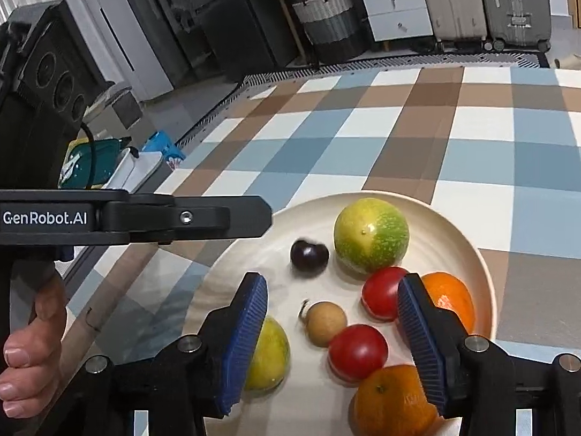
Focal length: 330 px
**To centre the cream plate seen at (471, 259) in a zoomed-in view, which direction should the image itself be dragged, right or left?**
left

**To look directly at the cream plate seen at (471, 259), should a person facing the camera head-on turn left or right?**
left

**If you read the image row by row starting at the top edge, which of the dark plum or the brown longan comes up first?**
the dark plum

**Were the photo printed and hung upside down on a wall, which of the dark plum or the brown longan would be seen nearer the floor?**
the dark plum

